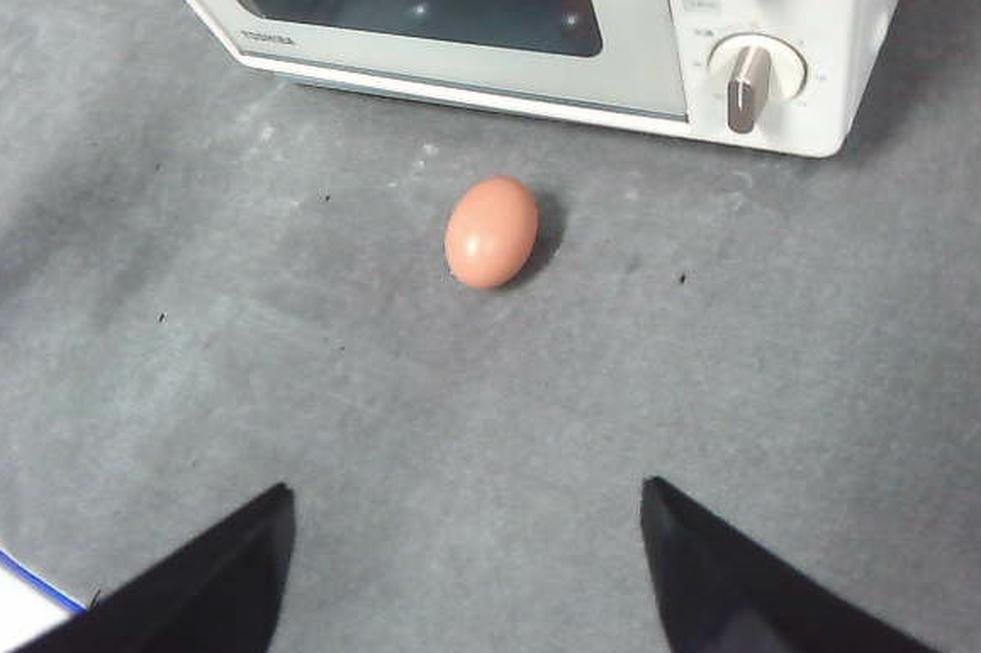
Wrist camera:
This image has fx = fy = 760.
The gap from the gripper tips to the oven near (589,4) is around 25 cm.
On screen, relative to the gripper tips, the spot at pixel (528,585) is lower.
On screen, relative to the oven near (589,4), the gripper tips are lower.
